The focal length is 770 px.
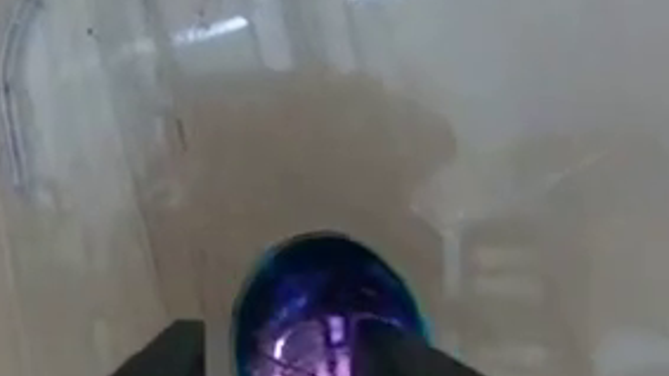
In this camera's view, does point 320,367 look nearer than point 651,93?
Yes

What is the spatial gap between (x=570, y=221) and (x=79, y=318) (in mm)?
84

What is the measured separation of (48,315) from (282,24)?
6.3 cm

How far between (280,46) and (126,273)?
0.046 m

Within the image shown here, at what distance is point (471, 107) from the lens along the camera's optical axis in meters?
0.131

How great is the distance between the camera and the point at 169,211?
12.6 centimetres

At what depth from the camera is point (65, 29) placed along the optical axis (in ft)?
0.403

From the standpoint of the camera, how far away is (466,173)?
0.132 metres

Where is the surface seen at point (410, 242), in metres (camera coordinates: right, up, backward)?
(0.012, -0.009, -0.131)

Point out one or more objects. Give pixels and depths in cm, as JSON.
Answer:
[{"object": "container", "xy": [577, 98], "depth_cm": 13.3}, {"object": "spoon", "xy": [315, 355], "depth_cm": 11.4}]

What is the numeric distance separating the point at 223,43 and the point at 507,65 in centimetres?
4.6

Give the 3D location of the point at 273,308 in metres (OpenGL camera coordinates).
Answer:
(-0.010, -0.019, -0.117)

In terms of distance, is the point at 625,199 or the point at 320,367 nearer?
the point at 320,367

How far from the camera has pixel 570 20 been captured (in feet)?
0.435

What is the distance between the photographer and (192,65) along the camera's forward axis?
0.412ft

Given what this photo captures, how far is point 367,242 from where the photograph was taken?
0.130 meters

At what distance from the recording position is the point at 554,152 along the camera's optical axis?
133 millimetres
